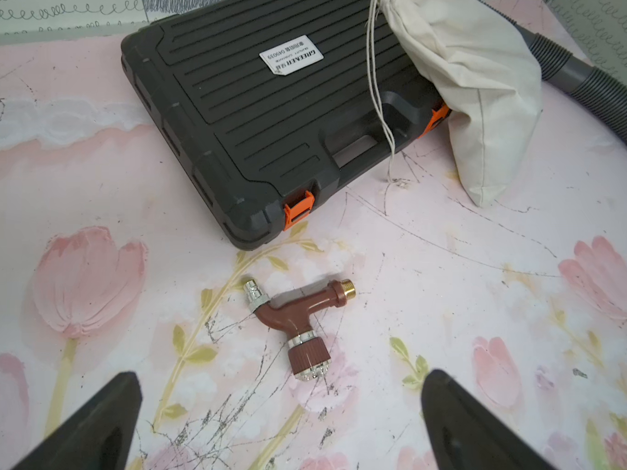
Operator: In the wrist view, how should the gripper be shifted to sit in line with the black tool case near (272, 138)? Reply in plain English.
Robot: Centering the claw on the black tool case means moving it 0.8 cm left and 0.7 cm up.
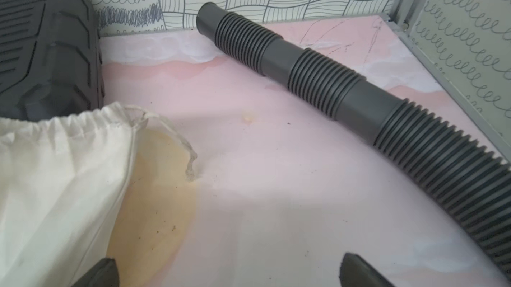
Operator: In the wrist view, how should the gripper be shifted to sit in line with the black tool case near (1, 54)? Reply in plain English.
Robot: Centering the claw on the black tool case means moving it 20.3 cm left and 5.0 cm up.
